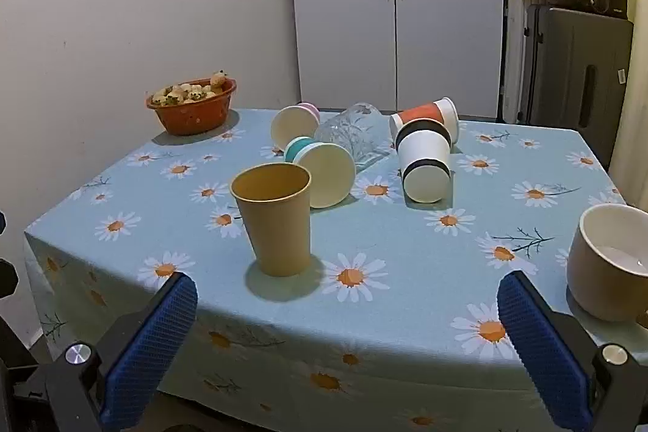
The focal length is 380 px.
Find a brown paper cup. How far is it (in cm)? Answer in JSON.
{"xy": [289, 243], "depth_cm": 31.6}
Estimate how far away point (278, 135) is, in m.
0.56
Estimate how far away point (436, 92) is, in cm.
176.3
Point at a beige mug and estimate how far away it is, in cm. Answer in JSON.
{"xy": [625, 257], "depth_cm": 27.5}
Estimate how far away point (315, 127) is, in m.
0.55
